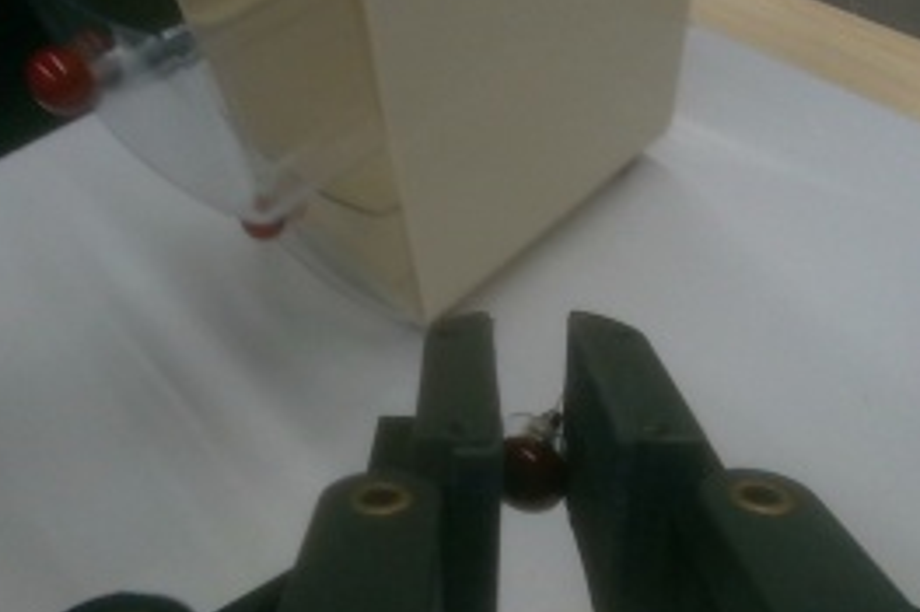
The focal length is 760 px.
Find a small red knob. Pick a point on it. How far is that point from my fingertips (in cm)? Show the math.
Where the fingertips would meet: pixel (520, 379), depth ~ 11.2 cm
Small red knob: pixel (57, 68), depth ~ 20.3 cm
Ahead = object depth - fingertip depth = 20.3 - 11.2 = 9.1 cm
Right of the fingertips ~ -11.7 cm
Down from the fingertips ~ -7.7 cm
Total distance = sqrt(ahead**2 + right**2 + down**2) = sqrt(9.1**2 + (-11.7)**2 + (-7.7)**2) = 16.7 cm
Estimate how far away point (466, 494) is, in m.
0.075
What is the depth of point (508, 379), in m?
0.297
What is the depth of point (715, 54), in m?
0.410
